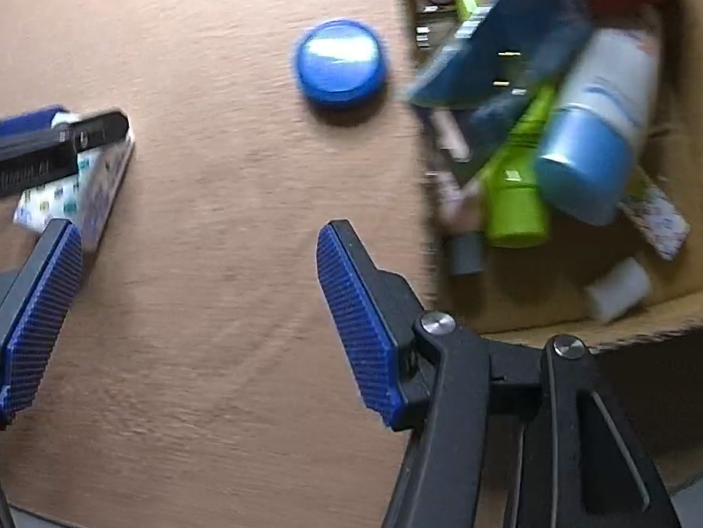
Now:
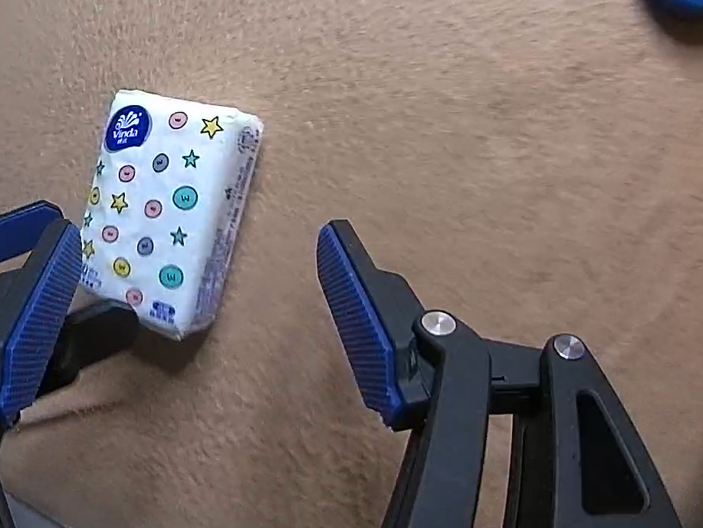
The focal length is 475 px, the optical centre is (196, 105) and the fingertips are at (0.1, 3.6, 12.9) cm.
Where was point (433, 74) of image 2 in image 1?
[166, 166]
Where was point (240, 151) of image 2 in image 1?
[89, 206]
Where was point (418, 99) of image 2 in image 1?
[157, 181]
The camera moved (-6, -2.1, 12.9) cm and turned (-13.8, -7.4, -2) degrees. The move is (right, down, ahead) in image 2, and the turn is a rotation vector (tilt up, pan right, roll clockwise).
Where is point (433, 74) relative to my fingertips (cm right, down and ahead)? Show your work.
Match in image 1: (166, 166)
Lens distortion: too large to triangulate
Estimated depth ~ 14.2 cm
Right of the camera ~ 7.8 cm
Down from the camera ~ -1.0 cm
Offset = (right, down, depth) - fingertips = (7.8, -1.0, 14.2) - (0.1, 3.6, 12.9) = (7.7, -4.6, 1.3) cm
Would closing now pinch that exact spot? no
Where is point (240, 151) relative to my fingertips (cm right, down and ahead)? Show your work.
Match in image 1: (89, 206)
Lens distortion: too large to triangulate
Estimated depth ~ 15.0 cm
Right of the camera = (x - centre x) * depth / focal length = (240 - 196) * 15.0 / 475 = 1.4 cm
Down from the camera = (y - centre y) * depth / focal length = (151 - 105) * 15.0 / 475 = 1.5 cm
Offset = (right, down, depth) - fingertips = (1.4, 1.5, 15.0) - (0.1, 3.6, 12.9) = (1.3, -2.1, 2.1) cm
Would closing now pinch that exact spot? no
